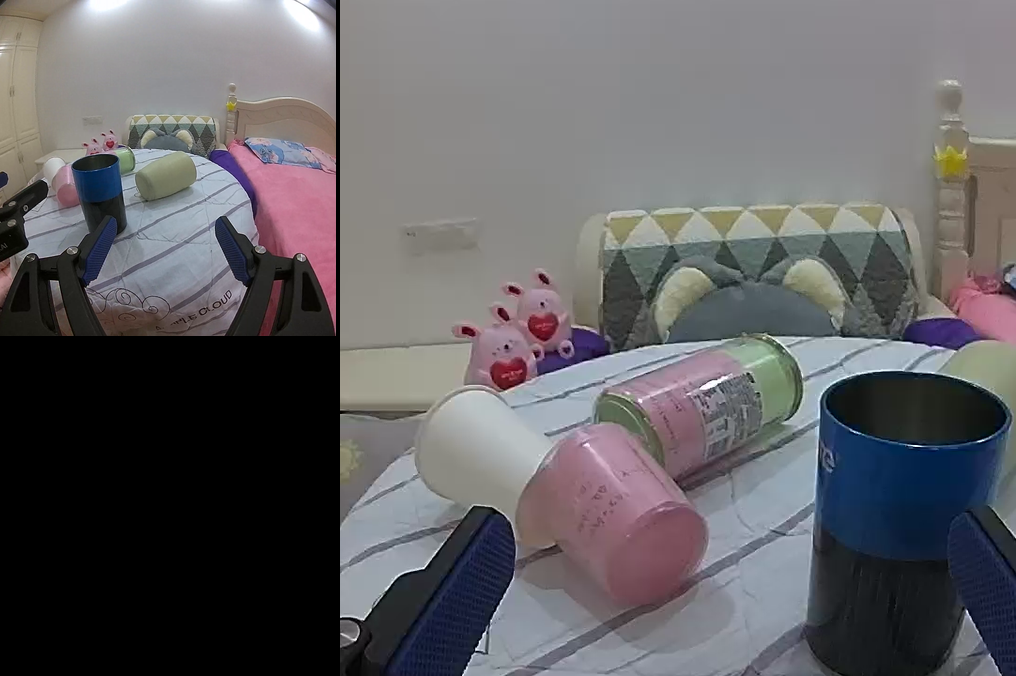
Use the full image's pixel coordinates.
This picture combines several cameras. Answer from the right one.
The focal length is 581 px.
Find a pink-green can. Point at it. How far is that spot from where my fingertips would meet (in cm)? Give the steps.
Where the fingertips would meet: at (725, 501), depth ≈ 13.1 cm
Pink-green can: at (708, 403), depth ≈ 33.9 cm
Ahead = object depth - fingertip depth = 33.9 - 13.1 = 20.8 cm
Right of the fingertips ≈ -1.0 cm
Down from the fingertips ≈ -0.4 cm
Distance = sqrt(ahead^2 + right^2 + down^2) = sqrt(20.8^2 + (-1.0)^2 + (-0.4)^2) = 20.8 cm
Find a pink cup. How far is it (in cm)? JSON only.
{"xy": [609, 520], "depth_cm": 23.0}
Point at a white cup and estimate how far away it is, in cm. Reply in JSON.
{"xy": [473, 454], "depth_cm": 27.9}
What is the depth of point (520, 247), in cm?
138.6
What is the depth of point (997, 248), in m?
1.316
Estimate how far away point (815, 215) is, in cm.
124.7
